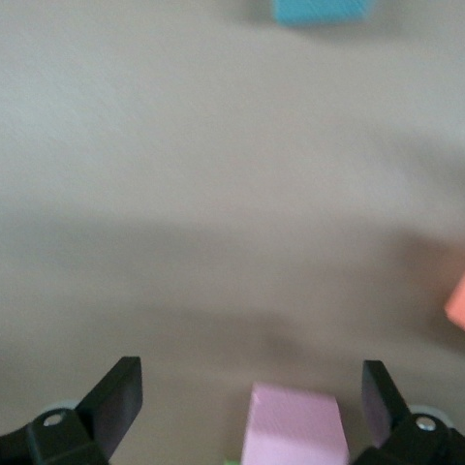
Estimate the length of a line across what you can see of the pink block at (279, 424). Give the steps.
Physical size: about 6.1 cm
Opposite edges: (246, 424), (342, 424)
Size in the image = 342 - 246 = 96 px
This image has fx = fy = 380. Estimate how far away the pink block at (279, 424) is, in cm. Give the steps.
Depth = focal length * physical size / size in the image = 380 * 6.1 / 96 = 24.1 cm
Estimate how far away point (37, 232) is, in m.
0.26
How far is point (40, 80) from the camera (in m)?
0.25
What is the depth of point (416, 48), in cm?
24.3
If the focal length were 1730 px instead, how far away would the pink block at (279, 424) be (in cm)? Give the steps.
Depth = focal length * physical size / size in the image = 1730 * 6.1 / 96 = 109.9 cm
